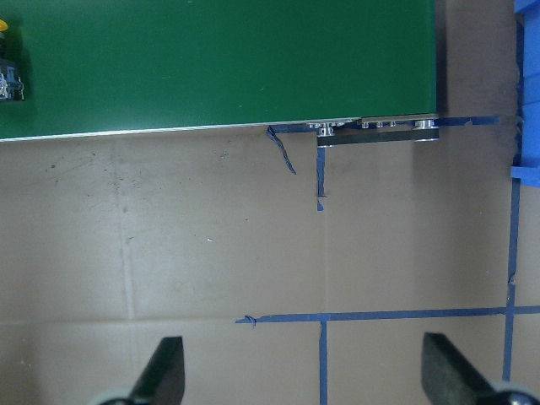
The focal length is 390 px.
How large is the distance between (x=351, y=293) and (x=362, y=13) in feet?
1.06

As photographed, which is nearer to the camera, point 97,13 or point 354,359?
point 97,13

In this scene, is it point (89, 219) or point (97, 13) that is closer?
point (97, 13)

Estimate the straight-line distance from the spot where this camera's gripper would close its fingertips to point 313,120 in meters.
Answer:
0.28

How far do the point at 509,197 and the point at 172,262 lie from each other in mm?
426

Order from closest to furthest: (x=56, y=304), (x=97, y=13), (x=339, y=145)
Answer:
(x=97, y=13), (x=339, y=145), (x=56, y=304)

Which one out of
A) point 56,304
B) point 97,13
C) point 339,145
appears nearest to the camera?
point 97,13

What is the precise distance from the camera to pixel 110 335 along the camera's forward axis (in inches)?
20.08

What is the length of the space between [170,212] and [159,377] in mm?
385

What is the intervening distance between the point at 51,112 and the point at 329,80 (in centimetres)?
28.7

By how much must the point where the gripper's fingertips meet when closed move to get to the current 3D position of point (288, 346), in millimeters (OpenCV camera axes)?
(9, 129, 349)

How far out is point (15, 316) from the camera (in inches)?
20.01

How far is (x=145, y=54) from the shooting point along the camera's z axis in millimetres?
397

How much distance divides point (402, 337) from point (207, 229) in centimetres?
28.5

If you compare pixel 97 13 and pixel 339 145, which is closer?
pixel 97 13

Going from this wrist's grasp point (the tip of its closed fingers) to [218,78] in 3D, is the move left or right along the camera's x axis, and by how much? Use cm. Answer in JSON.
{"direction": "left", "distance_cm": 6.5}

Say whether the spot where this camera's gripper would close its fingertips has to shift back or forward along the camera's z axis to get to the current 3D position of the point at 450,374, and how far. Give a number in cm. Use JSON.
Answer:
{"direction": "back", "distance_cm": 3.9}

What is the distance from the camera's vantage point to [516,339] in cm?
50.5

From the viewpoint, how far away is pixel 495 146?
18.64 inches

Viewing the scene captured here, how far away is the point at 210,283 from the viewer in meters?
0.50

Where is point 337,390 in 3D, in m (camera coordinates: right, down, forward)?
(0.087, 0.247, 0.516)

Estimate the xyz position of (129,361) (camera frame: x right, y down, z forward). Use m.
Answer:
(-0.187, 0.209, 0.514)

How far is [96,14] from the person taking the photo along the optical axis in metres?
0.39

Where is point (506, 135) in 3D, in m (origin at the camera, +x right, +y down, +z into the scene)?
(0.283, -0.081, 0.472)

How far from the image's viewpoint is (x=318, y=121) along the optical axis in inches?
15.85

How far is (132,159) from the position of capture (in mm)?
480

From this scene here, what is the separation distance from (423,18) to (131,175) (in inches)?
14.54
